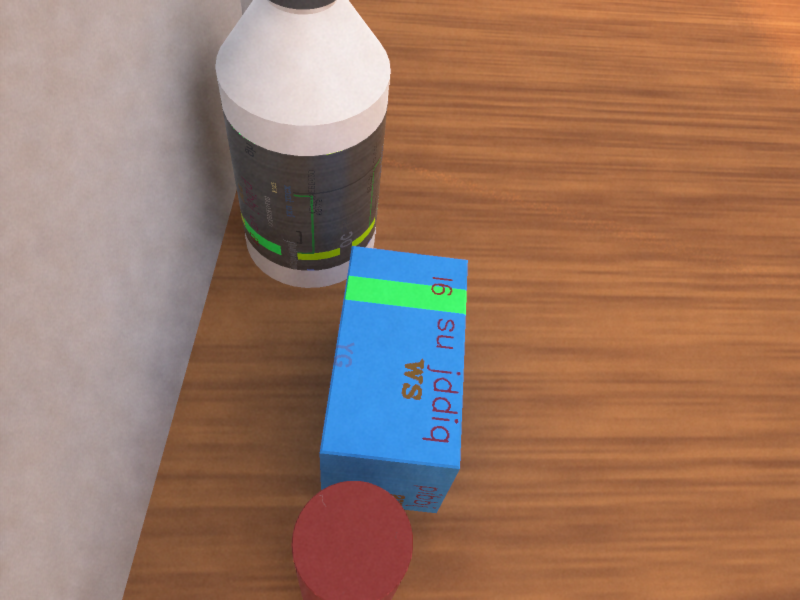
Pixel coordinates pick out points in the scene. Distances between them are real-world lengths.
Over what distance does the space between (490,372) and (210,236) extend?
0.15 meters

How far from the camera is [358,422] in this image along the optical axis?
0.23m

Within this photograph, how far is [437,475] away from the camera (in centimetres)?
23.1

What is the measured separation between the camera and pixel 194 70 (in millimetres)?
260

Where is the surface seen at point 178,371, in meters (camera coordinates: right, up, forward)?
(-0.096, -0.031, 0.285)

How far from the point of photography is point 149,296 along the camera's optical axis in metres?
0.24

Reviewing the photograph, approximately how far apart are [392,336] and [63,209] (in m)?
0.12

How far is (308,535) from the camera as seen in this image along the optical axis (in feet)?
0.63

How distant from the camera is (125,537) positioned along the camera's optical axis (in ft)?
0.80

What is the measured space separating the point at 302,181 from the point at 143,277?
0.07 meters

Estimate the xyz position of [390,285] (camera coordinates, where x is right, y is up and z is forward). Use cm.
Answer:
(-0.4, 0.6, 25.9)

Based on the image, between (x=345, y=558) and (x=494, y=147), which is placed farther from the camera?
(x=494, y=147)

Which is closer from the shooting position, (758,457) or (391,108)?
(758,457)

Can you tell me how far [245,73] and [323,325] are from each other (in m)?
0.12

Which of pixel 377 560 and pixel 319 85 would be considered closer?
pixel 377 560

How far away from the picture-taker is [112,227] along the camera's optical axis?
0.654ft

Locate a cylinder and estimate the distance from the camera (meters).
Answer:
(351, 543), 0.193 meters

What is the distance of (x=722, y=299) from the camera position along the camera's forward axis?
345 mm
